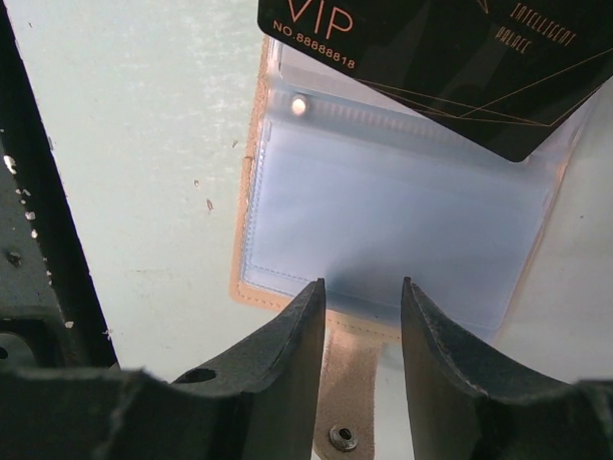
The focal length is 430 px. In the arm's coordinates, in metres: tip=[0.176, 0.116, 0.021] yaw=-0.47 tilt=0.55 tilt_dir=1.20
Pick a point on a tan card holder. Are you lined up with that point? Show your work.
Tan card holder: pixel (388, 210)
Going straight down, the gripper lands at: (363, 280)
Gap right in the picture ≈ 0.009 m
Gap up in the picture ≈ 0.027 m
Picture right, in the arm's axes = (cos(yaw), sin(yaw)) = (cos(-0.47), sin(-0.47)) = (0.892, -0.453)
Picture up, in the arm's axes = (-sin(yaw), cos(yaw)) = (0.453, 0.892)
Move = gap right · picture right + gap up · picture up = 0.009 · (0.892, -0.453) + 0.027 · (0.453, 0.892) = (0.020, 0.020) m
New position = tip + move = (0.176, 0.116) + (0.020, 0.020) = (0.196, 0.136) m
Distance to move = √(0.020² + 0.020²) = 0.028 m
Lined up (within 0.02 m)? 0.028 ≥ 0.02, so no
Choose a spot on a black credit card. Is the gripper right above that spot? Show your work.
Black credit card: pixel (459, 49)
Going straight down, the gripper lands at: (363, 280)
Gap right in the picture ≈ 0.025 m
Gap up in the picture ≈ 0.074 m
Picture right, in the arm's axes = (cos(yaw), sin(yaw)) = (cos(-0.47), sin(-0.47)) = (0.892, -0.453)
Picture up, in the arm's axes = (-sin(yaw), cos(yaw)) = (0.453, 0.892)
Move = gap right · picture right + gap up · picture up = 0.025 · (0.892, -0.453) + 0.074 · (0.453, 0.892) = (0.056, 0.055) m
New position = tip + move = (0.176, 0.116) + (0.056, 0.055) = (0.232, 0.171) m
Distance to move = √(0.056² + 0.055²) = 0.078 m
Lined up (within 0.02 m)? 0.078 ≥ 0.02, so no
